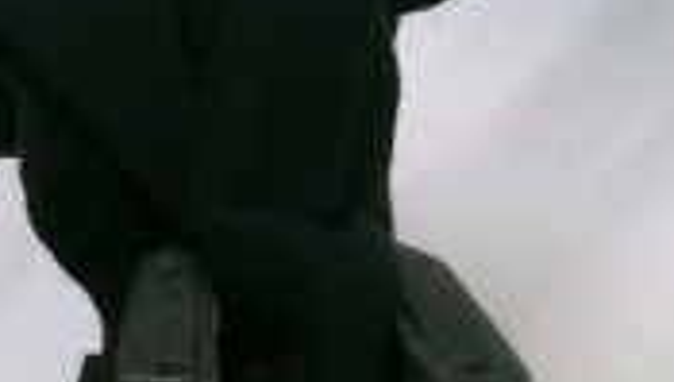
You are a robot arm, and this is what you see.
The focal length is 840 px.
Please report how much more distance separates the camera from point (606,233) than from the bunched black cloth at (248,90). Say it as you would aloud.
twelve inches

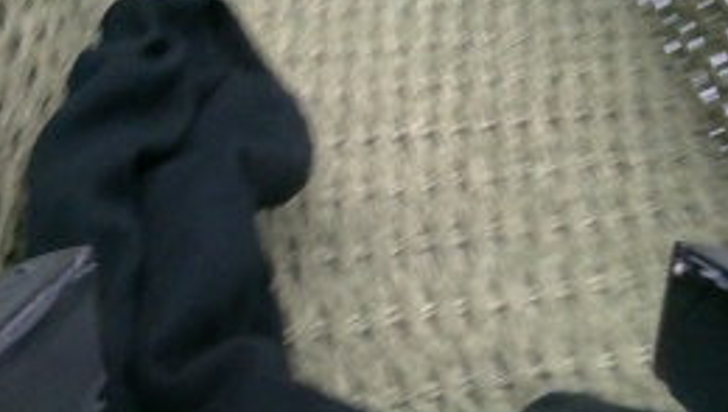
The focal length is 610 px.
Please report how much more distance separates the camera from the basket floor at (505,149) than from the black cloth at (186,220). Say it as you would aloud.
three inches

